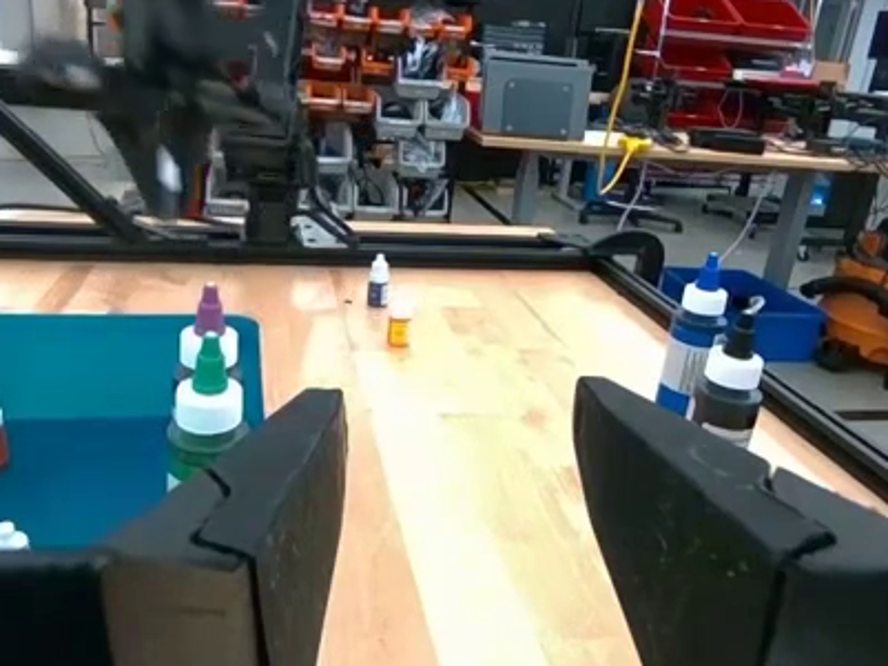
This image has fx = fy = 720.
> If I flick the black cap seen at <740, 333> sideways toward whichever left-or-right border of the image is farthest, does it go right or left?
Left.
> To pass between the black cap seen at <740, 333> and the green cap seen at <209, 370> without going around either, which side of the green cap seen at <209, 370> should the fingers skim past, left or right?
Right.
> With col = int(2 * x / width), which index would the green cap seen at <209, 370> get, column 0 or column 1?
Column 0.
